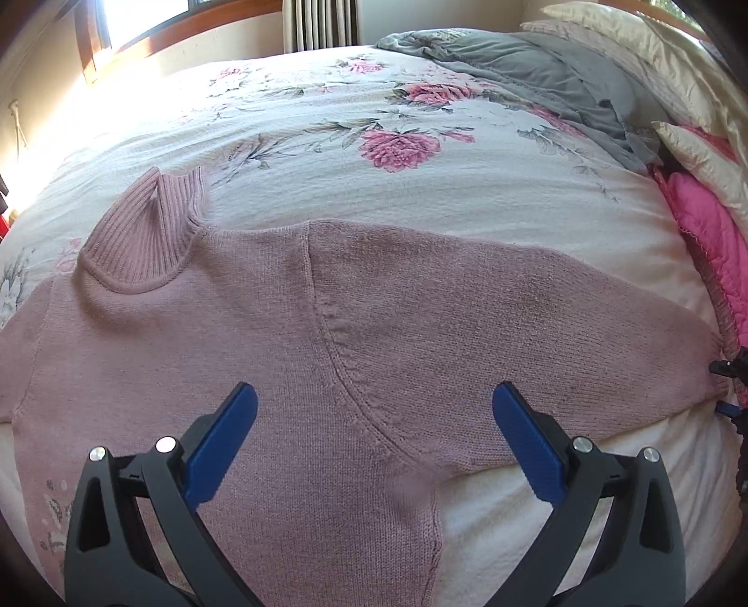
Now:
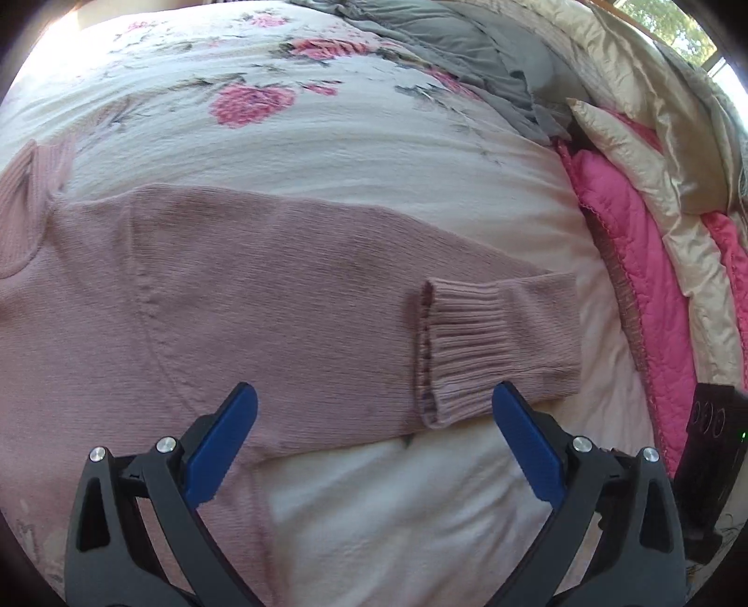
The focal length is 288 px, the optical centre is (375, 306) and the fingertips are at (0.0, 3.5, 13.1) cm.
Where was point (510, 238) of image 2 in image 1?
[635, 270]
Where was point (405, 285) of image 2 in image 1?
[570, 316]
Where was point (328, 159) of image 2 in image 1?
[489, 204]
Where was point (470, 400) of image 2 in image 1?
[617, 419]
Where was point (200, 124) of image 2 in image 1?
[356, 166]
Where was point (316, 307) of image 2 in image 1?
[505, 336]
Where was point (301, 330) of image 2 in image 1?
[493, 358]
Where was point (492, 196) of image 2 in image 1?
[617, 232]
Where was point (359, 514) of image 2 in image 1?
[521, 527]
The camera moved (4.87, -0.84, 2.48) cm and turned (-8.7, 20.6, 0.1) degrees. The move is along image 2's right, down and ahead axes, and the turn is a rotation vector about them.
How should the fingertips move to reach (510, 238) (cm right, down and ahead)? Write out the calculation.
Match in image 1: (635, 270)
Lens distortion: too large to triangulate
Estimated depth ≈ 22.8 cm
Right of the camera ≈ 11.8 cm
Down from the camera ≈ -6.0 cm
Offset = (right, down, depth) − fingertips = (11.8, -6.0, 22.8) − (0.0, 3.5, 13.1) = (11.8, -9.5, 9.7) cm
Would the fingertips close on that exact spot? no
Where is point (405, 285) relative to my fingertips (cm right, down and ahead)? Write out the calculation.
Match in image 1: (570, 316)
Lens distortion: too large to triangulate
Estimated depth ≈ 17.7 cm
Right of the camera = (x − centre x) × depth ÷ focal length = (405 − 375) × 17.7 ÷ 288 = 1.8 cm
Down from the camera = (y − centre y) × depth ÷ focal length = (285 − 306) × 17.7 ÷ 288 = -1.3 cm
Offset = (right, down, depth) − fingertips = (1.8, -1.3, 17.7) − (0.0, 3.5, 13.1) = (1.8, -4.8, 4.6) cm
Would the fingertips close on that exact spot? no
